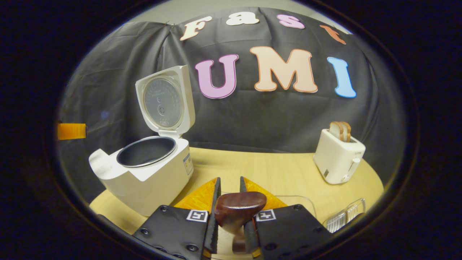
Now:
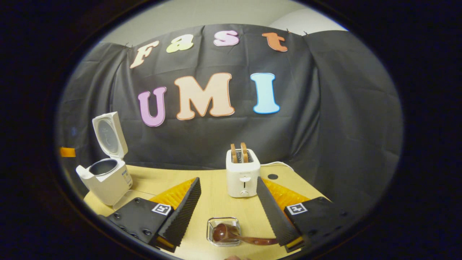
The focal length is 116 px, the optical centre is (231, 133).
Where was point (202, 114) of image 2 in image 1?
[285, 87]
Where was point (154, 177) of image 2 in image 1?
[221, 163]
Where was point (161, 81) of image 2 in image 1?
[229, 50]
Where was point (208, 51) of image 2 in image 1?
[278, 28]
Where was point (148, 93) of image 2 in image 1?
[210, 61]
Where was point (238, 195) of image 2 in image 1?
[339, 180]
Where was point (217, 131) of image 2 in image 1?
[299, 110]
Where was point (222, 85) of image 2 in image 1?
[304, 61]
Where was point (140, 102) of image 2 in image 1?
[199, 72]
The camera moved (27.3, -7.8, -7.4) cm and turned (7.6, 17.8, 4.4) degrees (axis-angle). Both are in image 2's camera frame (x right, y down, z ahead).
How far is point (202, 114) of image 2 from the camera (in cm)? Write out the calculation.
Same point in image 1: (285, 87)
Lens distortion: too large to triangulate
Depth: about 69.7 cm
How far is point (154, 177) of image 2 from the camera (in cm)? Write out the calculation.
Same point in image 1: (221, 163)
Lens distortion: too large to triangulate
Depth: about 51.8 cm
